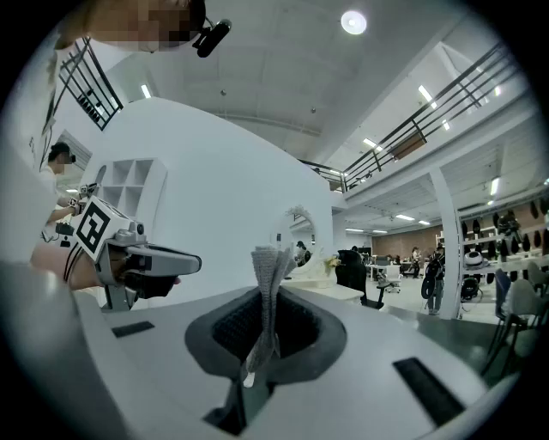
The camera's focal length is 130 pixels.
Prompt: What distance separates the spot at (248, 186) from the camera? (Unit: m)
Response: 1.36m

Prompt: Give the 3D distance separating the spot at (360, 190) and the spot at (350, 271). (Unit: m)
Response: 2.70m

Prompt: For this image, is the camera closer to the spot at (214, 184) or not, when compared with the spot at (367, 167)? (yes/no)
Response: yes

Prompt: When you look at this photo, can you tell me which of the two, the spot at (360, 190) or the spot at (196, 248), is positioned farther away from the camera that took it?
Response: the spot at (360, 190)

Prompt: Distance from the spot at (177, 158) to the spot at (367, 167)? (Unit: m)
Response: 4.17m

